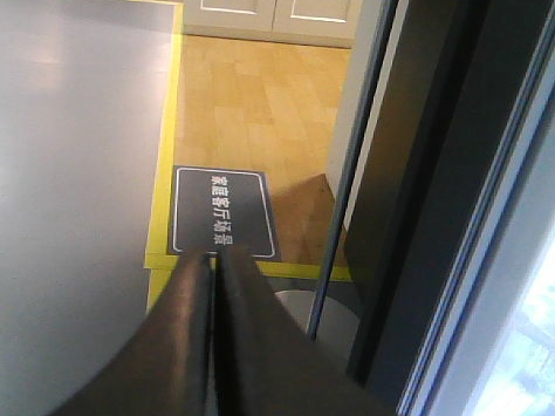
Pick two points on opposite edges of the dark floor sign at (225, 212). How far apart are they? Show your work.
Real span ~ 29.9 cm
Opposite edges: (172, 209), (272, 216)
Span in pixels = sqrt((272 - 172)**2 + (216 - 209)**2) = 100 px
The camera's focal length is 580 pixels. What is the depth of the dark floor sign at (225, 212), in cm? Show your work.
Distance = focal length * real span / span in pixels = 580 * 29.9 / 100 = 173.4 cm
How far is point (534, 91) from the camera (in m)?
0.36
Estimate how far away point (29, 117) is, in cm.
216.4
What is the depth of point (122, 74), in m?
2.61
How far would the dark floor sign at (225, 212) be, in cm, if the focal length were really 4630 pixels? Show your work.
Distance = focal length * real span / span in pixels = 4630 * 29.9 / 100 = 1384.4 cm
